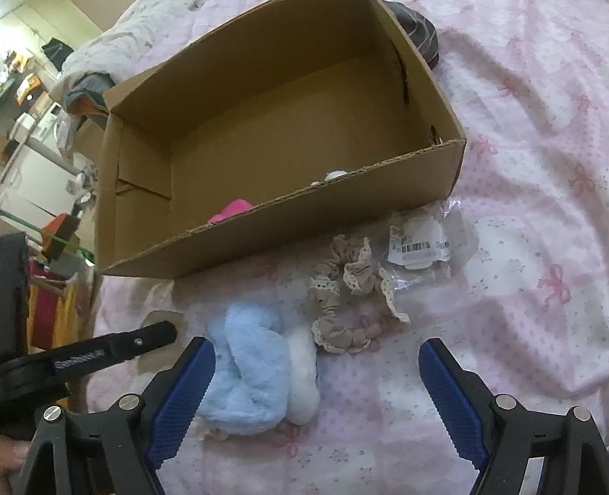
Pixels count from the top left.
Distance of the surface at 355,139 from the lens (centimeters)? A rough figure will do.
about 24 cm
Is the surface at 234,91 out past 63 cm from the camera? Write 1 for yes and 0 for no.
0
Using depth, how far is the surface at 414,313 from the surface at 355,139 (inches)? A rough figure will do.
about 6 in
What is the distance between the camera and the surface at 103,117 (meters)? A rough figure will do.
about 0.48 m
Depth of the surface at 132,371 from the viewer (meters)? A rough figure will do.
about 0.26 m
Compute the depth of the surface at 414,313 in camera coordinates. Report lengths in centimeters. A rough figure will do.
about 16 cm
